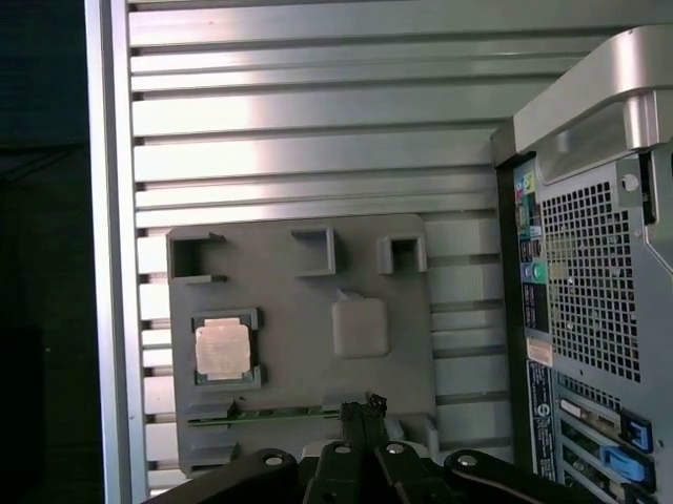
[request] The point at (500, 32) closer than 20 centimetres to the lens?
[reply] No
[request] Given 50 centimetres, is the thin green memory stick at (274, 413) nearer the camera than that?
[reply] Yes
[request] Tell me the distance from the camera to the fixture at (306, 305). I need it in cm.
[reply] About 35.2 centimetres
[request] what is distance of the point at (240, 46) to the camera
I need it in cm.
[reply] About 36.5 centimetres
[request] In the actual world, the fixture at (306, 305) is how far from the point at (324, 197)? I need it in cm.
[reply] About 9.3 centimetres
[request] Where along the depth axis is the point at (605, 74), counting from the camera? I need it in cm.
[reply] About 20.9 centimetres
